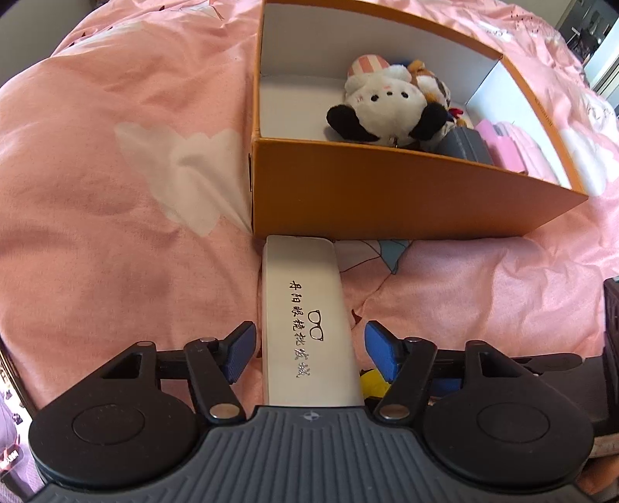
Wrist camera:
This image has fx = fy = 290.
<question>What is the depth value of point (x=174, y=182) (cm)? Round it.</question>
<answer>around 20 cm</answer>
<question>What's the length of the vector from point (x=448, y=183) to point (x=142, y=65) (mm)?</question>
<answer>around 286 mm</answer>
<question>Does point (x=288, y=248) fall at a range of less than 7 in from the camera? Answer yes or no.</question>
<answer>no</answer>
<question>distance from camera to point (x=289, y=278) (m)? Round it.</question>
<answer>around 0.20 m</answer>
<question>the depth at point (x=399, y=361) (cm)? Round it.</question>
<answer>around 10 cm</answer>
